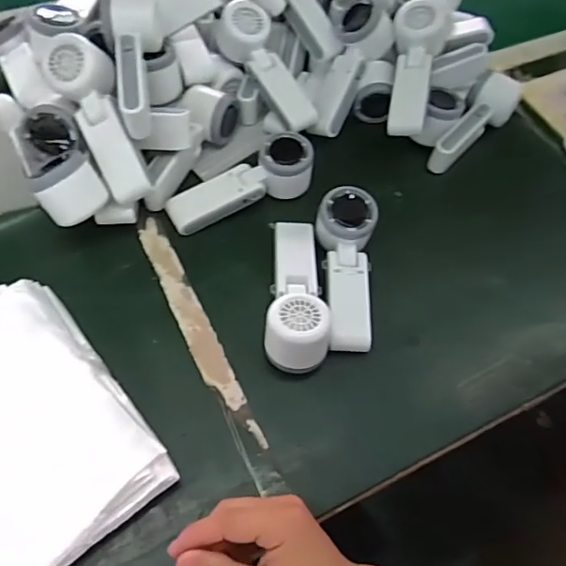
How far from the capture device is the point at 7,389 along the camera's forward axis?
43.0 cm

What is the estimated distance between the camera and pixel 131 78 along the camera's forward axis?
0.504 meters

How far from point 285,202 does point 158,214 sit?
14.3cm

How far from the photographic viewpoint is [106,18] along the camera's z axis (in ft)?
1.743

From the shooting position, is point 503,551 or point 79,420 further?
point 503,551

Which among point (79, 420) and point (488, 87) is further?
point (488, 87)

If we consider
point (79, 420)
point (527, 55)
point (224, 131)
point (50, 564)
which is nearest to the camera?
point (50, 564)

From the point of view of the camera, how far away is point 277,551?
1.083 ft

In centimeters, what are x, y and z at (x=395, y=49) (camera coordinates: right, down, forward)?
(13.9, -28.8, 65.2)

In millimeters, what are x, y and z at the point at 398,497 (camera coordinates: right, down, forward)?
(273, 506, 1248)

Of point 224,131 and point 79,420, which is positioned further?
point 224,131

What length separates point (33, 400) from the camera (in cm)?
42.8

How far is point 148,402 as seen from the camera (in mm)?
481

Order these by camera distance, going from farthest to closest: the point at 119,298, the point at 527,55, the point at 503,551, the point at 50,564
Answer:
the point at 503,551, the point at 527,55, the point at 119,298, the point at 50,564

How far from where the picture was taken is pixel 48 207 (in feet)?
1.650

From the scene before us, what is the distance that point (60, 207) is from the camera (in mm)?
504

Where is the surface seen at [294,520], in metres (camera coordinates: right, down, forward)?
(0.007, 0.150, 0.334)

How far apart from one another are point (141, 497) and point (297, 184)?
0.351m

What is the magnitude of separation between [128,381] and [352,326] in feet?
0.709

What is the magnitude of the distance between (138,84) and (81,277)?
197mm

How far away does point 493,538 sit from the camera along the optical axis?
1.118 metres

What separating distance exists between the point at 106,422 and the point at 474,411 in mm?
335

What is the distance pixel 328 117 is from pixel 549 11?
628mm
